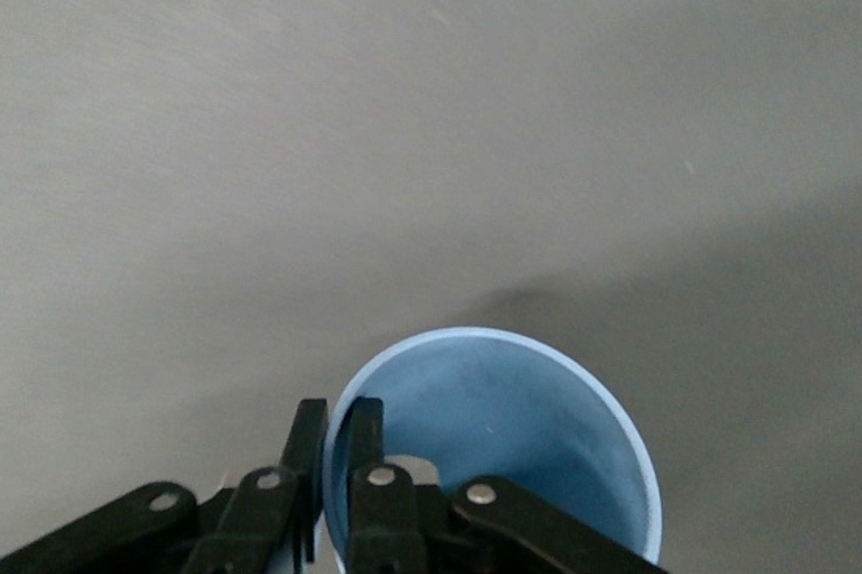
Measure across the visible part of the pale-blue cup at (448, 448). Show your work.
True size ≈ 7.6 cm
Edge pixels: (324, 454), (643, 441)
Size in the image = √((643 - 324)² + (454 - 441)²) = 319 px
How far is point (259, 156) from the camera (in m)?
0.208
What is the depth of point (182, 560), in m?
0.106
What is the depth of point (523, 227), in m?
0.195
